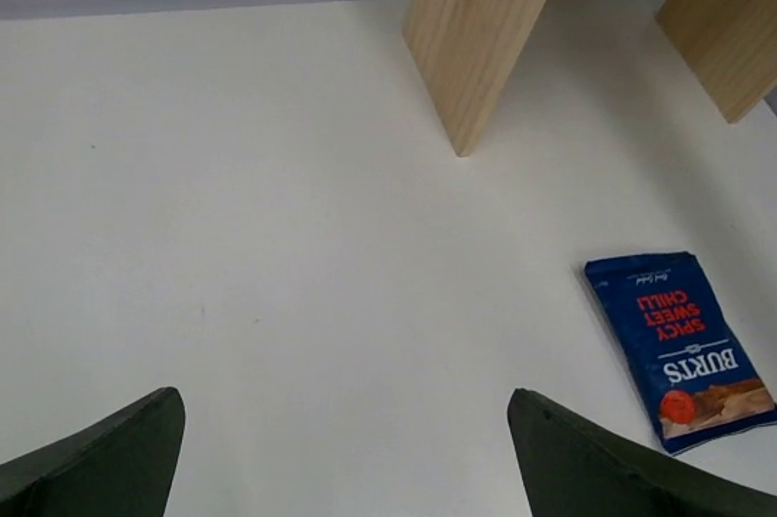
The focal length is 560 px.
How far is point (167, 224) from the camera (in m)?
0.513
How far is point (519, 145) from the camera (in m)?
0.628
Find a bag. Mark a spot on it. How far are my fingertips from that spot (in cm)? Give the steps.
Where the fingertips would meet: pixel (350, 402), depth ≈ 14.9 cm
Bag: pixel (704, 393), depth ≈ 50.1 cm
Forward = object depth - fingertip depth = 50.1 - 14.9 = 35.2 cm
Right of the fingertips ≈ 31.5 cm
Down from the fingertips ≈ 3.8 cm
Total distance = √(forward² + right² + down²) = √(35.2² + 31.5² + 3.8²) = 47.4 cm
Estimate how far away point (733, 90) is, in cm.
69.5
